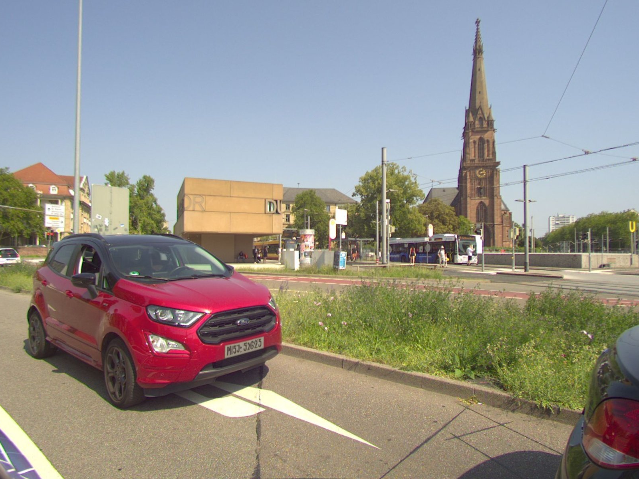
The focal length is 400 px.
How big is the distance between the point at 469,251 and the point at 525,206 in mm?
8724

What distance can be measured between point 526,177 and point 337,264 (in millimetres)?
15796

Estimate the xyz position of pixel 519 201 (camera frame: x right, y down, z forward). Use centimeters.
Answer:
(1351, -250, 2736)

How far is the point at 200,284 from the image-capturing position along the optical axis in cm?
402

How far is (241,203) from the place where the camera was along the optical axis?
1446 inches

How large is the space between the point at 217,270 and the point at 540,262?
42721 millimetres

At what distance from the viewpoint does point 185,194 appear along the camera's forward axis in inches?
1371

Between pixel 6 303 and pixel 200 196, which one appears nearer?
pixel 6 303

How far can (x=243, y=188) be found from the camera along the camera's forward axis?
121ft

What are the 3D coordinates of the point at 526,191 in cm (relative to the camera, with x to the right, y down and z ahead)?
(1403, -319, 2750)

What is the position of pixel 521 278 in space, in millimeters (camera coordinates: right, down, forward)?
(11543, 2187, 23159)

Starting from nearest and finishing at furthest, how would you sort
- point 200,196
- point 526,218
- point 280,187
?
1. point 526,218
2. point 200,196
3. point 280,187

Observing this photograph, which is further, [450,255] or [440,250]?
[450,255]

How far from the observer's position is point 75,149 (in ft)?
44.5

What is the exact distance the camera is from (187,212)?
3490cm

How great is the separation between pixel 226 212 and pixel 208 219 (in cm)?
170

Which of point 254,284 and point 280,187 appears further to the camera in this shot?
point 280,187

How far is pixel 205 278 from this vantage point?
4089 mm

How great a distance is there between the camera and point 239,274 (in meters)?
4.70

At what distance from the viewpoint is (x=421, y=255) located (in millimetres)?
41984

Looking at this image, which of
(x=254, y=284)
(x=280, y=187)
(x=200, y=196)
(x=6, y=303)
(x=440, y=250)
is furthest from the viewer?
(x=280, y=187)

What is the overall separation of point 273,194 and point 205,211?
657 centimetres

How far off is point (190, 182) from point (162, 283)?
33039 mm
